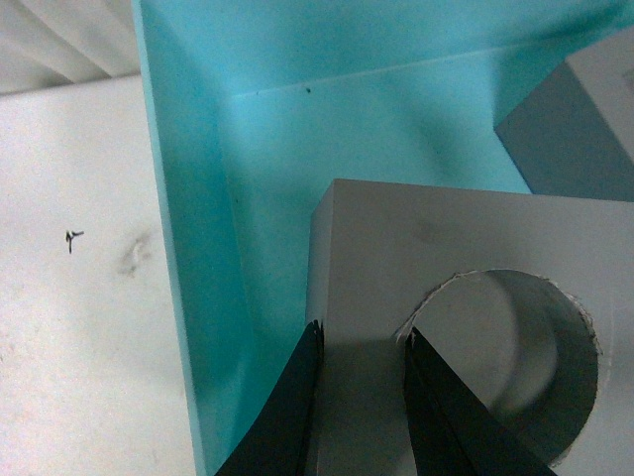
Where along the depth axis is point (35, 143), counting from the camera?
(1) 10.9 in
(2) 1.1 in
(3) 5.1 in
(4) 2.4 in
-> 1
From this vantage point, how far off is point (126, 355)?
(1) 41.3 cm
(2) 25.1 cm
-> 2
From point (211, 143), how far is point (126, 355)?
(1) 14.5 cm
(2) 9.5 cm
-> 1
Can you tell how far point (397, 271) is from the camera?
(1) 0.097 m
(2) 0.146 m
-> 1
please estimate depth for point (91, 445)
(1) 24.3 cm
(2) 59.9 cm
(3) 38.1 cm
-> 1
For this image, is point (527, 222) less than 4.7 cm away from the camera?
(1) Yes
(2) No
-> 2
